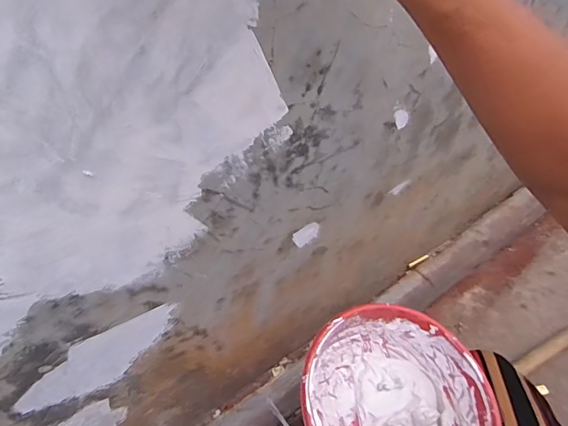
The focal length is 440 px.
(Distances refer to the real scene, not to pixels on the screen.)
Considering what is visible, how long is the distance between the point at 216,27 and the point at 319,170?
0.833ft

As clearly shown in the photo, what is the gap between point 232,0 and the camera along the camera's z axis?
33.5cm

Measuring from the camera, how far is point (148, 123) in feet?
1.173

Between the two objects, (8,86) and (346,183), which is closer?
(8,86)

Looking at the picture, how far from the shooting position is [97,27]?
0.286m

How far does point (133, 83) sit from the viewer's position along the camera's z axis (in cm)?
32.7

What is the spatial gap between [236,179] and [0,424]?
1.170ft

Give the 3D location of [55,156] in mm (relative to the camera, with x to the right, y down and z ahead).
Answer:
(-171, -43, 321)

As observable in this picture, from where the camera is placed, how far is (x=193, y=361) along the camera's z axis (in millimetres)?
655

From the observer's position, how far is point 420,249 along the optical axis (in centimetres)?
100.2

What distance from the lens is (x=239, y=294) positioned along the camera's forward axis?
624 millimetres

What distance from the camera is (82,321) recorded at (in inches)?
17.79

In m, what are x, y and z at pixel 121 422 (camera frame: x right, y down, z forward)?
(-0.233, 0.296, 0.630)

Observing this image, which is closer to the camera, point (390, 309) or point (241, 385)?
point (390, 309)

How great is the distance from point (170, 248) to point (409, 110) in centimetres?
36.4

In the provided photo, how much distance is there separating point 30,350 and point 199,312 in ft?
0.681

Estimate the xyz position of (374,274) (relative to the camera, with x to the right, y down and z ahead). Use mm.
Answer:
(182, 124, 926)

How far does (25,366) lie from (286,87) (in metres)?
0.382

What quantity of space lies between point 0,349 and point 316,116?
15.30 inches

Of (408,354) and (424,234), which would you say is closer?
(408,354)

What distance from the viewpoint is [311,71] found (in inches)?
17.38

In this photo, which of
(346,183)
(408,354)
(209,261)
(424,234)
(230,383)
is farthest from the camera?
(424,234)

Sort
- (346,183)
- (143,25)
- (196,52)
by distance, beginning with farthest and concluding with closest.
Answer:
(346,183), (196,52), (143,25)
